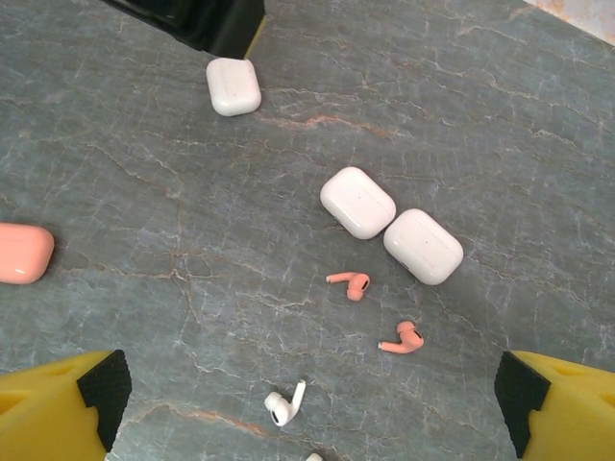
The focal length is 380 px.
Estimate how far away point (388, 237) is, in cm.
29.7
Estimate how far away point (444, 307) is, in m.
0.294
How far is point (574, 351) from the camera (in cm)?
28.7
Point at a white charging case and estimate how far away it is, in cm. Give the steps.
Position in the image: (417, 240)
Edges: (394, 220), (451, 272)
Apparent span = √((451 − 394)² + (272 − 220)²) = 77 px
Actual span ≈ 5.8 cm
Distance from the camera = focal length × actual span ÷ apparent span = 380 × 5.8 ÷ 77 = 28.6 cm
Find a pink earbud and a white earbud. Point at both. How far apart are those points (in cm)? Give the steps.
Pink earbud: at (410, 338), depth ≈ 27.3 cm
White earbud: at (282, 412), depth ≈ 25.1 cm
Offset across the image ≈ 10.1 cm
Depth offset = 27.3 − 25.1 = 2.2 cm
Distance = √(offset across the image² + depth offset²) = √(10.1² + 2.2²) = 10.3 cm
